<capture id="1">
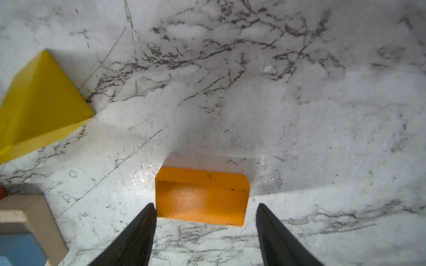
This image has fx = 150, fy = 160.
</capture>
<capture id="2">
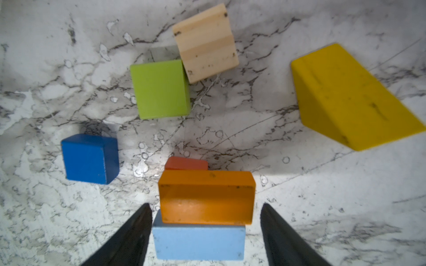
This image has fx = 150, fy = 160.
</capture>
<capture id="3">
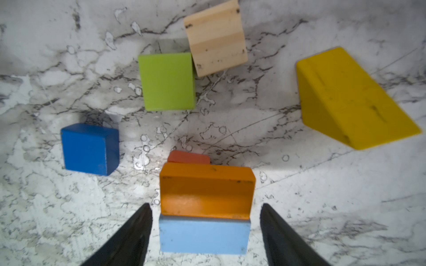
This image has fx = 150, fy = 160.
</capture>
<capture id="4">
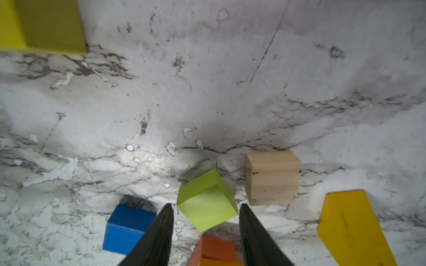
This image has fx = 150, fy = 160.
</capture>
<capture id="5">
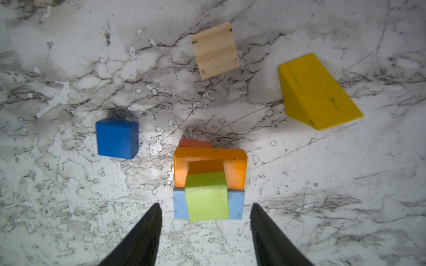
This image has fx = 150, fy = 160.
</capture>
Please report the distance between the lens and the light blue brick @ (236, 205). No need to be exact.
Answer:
13 cm
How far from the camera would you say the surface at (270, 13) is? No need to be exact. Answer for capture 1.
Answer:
7 cm
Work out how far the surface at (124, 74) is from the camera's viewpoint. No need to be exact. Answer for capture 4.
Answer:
8 cm
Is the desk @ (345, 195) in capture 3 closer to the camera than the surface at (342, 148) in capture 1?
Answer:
nope
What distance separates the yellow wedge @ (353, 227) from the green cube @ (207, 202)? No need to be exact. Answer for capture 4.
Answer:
10 cm
